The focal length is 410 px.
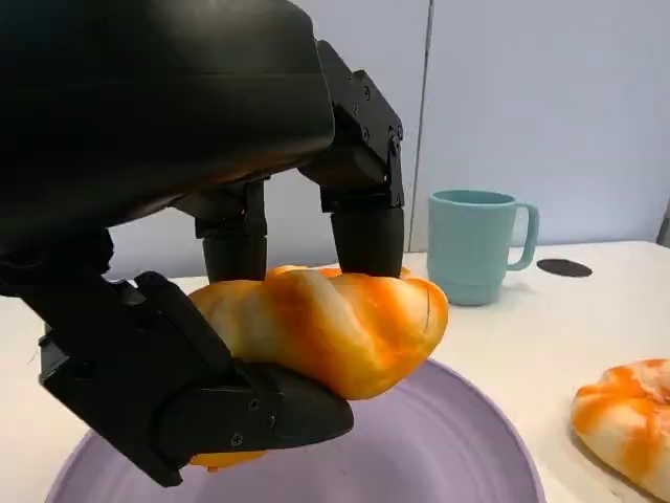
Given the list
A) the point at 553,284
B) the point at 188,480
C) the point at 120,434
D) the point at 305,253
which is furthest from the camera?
the point at 305,253

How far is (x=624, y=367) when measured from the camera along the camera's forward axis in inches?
10.09

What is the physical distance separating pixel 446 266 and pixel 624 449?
0.205 meters

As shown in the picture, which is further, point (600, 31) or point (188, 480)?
point (600, 31)

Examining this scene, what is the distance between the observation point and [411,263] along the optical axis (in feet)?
1.605

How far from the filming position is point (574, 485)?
0.195m

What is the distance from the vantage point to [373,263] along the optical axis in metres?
0.142

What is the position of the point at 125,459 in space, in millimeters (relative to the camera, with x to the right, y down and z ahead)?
(-101, 97, 192)

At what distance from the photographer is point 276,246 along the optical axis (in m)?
0.491

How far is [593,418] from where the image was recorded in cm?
21.2

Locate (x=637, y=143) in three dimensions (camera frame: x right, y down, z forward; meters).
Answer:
(0.387, -0.144, 0.532)

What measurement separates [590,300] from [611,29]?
31.3cm

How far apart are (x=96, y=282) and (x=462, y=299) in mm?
347

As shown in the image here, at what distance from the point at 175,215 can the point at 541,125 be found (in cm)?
44.1

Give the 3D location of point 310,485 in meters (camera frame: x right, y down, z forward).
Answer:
(-0.014, 0.109, 0.191)

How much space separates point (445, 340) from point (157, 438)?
0.886 feet

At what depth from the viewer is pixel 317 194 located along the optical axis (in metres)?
0.476

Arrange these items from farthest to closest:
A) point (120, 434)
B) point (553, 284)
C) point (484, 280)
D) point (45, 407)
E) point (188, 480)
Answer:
point (553, 284) → point (484, 280) → point (45, 407) → point (188, 480) → point (120, 434)

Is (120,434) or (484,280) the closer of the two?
(120,434)

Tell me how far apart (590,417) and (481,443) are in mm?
63

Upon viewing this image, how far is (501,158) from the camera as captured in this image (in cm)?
50.2

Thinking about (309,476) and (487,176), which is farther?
(487,176)

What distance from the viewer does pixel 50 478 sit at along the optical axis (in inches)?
7.70
